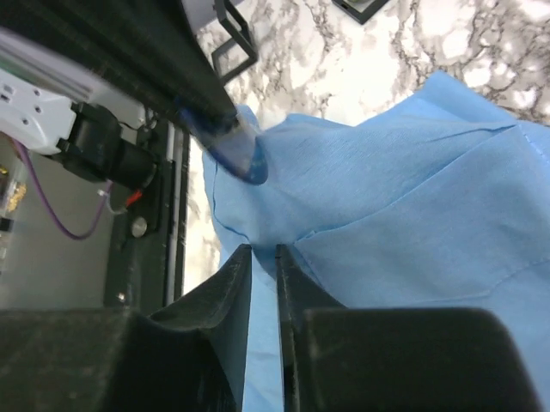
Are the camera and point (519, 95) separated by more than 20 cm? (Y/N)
Y
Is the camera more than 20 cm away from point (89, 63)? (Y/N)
N
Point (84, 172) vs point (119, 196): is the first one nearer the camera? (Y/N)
Y
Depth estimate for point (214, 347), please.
6.5 cm from the camera.
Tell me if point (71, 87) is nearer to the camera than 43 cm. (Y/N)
N
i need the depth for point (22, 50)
Estimated at 63.8 cm.
